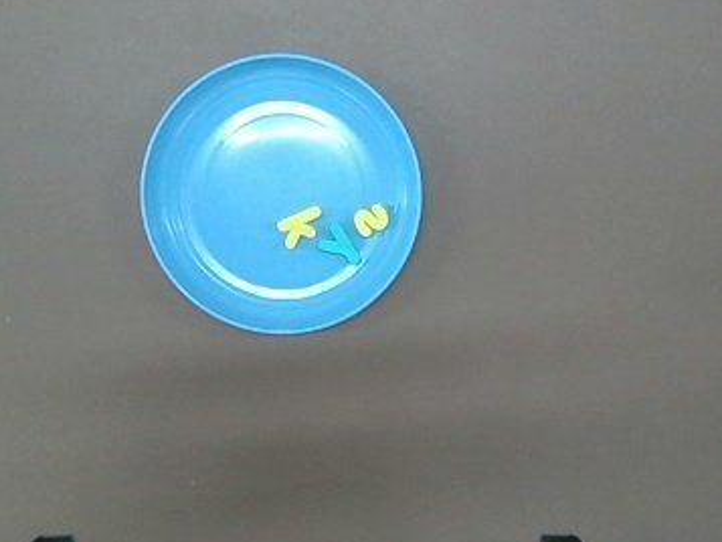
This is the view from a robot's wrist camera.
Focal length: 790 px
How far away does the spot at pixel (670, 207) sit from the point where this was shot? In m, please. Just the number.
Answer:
0.590
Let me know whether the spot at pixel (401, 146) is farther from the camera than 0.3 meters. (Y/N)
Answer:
Y
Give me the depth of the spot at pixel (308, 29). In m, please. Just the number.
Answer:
0.562
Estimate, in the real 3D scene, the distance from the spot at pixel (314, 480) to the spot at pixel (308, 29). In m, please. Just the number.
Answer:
0.338
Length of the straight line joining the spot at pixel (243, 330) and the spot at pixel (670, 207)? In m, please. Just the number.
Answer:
0.334
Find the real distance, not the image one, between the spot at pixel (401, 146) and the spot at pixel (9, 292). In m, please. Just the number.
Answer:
0.307
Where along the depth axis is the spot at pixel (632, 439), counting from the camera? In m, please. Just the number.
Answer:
0.612
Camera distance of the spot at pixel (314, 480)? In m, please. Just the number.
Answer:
0.605
